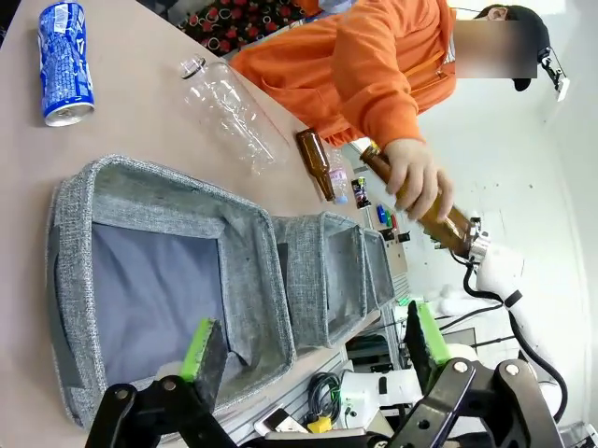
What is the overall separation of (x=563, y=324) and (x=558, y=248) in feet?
2.667

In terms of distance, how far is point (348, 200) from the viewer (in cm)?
112.8

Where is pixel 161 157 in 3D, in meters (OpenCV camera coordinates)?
(-0.173, -0.090, 0.395)

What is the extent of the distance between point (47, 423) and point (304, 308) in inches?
15.12

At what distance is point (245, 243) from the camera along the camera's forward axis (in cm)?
47.2

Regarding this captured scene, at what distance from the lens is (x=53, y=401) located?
19.9cm

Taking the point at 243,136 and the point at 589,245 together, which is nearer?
the point at 243,136

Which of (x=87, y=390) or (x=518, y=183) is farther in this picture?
(x=518, y=183)

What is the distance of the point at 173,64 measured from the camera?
1.456ft

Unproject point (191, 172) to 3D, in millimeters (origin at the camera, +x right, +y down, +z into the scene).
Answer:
(-148, -78, 444)

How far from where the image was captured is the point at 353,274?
76.7cm

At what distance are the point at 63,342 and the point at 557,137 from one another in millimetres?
3863

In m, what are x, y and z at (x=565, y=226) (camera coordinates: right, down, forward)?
(2.751, -0.029, 2.745)

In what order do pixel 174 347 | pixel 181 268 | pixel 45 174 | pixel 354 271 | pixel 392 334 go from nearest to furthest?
pixel 45 174 < pixel 174 347 < pixel 181 268 < pixel 354 271 < pixel 392 334

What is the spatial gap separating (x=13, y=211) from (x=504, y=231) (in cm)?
373.2

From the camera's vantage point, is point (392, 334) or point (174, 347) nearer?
point (174, 347)

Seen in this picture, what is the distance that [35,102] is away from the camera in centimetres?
23.6

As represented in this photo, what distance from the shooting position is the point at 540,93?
2.571m

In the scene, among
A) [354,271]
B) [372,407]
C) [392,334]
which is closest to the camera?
[354,271]

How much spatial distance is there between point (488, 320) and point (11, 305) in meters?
3.757

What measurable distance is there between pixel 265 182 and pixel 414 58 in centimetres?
51.4

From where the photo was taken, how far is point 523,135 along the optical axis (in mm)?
2999

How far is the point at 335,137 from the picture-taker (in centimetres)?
105.4
